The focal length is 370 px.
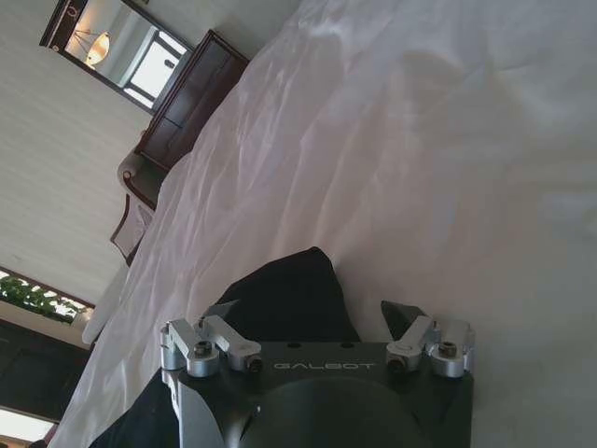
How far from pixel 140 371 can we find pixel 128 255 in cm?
361.8

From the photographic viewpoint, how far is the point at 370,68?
1.281ft

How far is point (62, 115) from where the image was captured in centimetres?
321.9

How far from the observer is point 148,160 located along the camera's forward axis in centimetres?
315.7

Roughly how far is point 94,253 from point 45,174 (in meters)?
0.931

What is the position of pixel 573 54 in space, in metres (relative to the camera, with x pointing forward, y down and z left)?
(0.201, -0.096, -0.154)

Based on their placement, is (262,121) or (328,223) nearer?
(328,223)

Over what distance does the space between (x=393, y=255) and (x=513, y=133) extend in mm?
101

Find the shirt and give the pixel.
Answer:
(288,299)

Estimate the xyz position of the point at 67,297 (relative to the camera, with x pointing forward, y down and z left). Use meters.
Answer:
(4.062, 0.786, 2.546)

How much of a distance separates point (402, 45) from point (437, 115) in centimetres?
12.8

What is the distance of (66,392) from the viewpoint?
4.060 m

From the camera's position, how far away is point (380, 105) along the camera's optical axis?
34.2 cm

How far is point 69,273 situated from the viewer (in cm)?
393.1

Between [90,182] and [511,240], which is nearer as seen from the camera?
[511,240]

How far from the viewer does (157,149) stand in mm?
3043

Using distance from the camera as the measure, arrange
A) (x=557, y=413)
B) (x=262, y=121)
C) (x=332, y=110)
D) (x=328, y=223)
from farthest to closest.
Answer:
1. (x=262, y=121)
2. (x=332, y=110)
3. (x=328, y=223)
4. (x=557, y=413)

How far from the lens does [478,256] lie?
7.56 inches
